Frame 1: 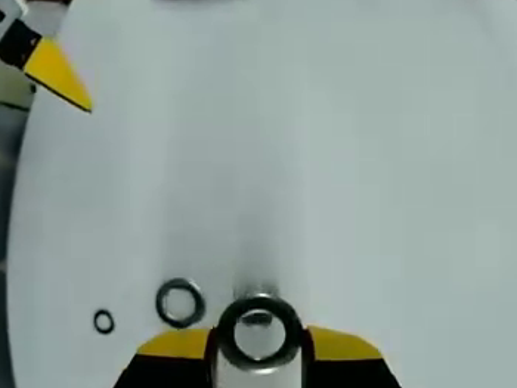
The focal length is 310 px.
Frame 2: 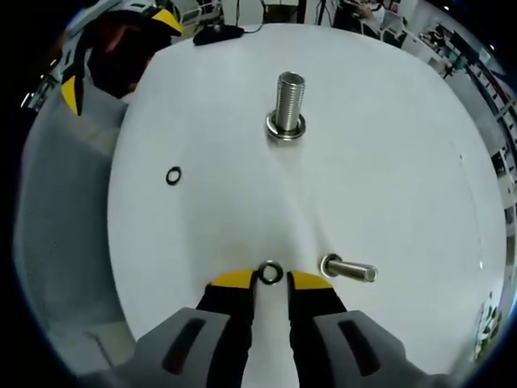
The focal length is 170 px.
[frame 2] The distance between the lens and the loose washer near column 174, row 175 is 14.7 centimetres.
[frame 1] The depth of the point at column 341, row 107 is 24.4 centimetres.
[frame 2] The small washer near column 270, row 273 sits 12.1 centimetres from the camera.
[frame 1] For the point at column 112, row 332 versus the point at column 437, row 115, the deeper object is the point at column 437, row 115.
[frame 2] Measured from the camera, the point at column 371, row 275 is 6.5 centimetres away.
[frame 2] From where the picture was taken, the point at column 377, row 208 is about 13.4 centimetres away.
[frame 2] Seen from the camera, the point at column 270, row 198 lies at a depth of 13.8 centimetres.
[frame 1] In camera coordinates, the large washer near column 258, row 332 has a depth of 19.6 centimetres.
